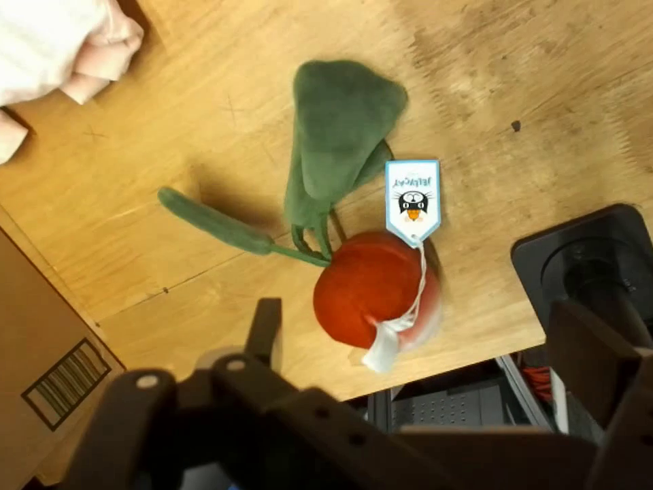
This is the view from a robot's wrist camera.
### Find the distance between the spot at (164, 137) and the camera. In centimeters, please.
approximately 35.0 cm

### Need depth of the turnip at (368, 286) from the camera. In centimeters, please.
approximately 29.4 cm

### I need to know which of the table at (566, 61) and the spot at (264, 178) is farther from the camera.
the spot at (264, 178)

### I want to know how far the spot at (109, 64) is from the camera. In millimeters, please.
approximately 302 mm

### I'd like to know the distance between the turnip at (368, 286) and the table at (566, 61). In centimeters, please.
approximately 16.5 cm

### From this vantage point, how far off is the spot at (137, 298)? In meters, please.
approximately 0.423 m

